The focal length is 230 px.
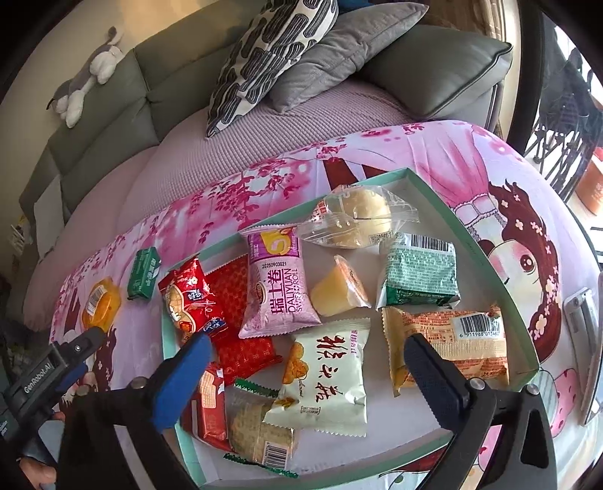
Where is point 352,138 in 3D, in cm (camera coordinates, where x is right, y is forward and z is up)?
(6.9, 30.1, 18.8)

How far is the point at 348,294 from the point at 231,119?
0.44 meters

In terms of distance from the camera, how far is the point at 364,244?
0.17m

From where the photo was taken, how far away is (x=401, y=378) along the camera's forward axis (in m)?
0.13

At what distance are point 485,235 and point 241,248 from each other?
255 millimetres

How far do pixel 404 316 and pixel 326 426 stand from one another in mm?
93

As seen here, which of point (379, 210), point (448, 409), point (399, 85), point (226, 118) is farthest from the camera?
point (226, 118)

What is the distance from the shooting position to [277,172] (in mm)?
298

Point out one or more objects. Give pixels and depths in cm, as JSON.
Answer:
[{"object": "mint tray", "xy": [468, 267], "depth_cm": 16.9}, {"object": "snacks", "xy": [332, 381], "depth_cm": 14.0}]

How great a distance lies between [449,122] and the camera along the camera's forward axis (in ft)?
0.93

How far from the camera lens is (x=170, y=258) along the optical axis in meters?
0.28

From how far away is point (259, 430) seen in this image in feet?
0.45

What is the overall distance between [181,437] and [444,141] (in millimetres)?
470

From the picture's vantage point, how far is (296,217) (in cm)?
22.8

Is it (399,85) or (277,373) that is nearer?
(277,373)

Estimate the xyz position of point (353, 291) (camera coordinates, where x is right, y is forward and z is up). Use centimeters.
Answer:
(3.2, 15.5, -1.7)

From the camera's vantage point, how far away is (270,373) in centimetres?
17.2

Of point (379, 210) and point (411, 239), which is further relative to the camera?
point (411, 239)
